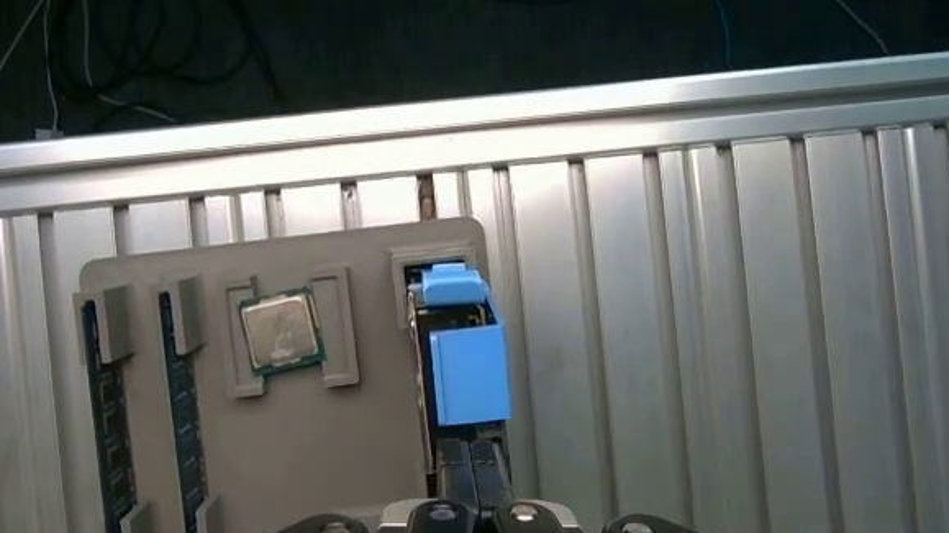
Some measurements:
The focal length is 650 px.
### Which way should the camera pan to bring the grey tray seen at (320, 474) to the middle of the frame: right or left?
left

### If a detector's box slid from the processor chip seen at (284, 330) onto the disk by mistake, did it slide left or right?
right

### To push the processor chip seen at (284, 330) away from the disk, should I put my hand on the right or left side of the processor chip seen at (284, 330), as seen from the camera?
right

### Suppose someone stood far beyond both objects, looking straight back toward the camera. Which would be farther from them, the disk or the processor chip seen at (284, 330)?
the disk

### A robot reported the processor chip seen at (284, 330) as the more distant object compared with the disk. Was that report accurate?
yes

